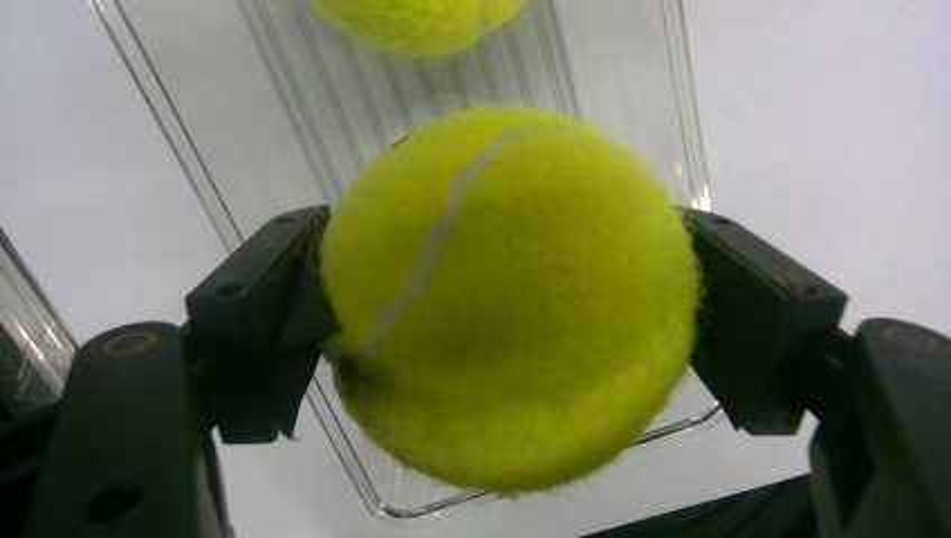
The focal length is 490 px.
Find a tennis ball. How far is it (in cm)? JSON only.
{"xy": [510, 263], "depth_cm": 7.5}
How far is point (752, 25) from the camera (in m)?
0.18
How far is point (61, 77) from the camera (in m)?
0.15
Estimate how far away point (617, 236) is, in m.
0.08
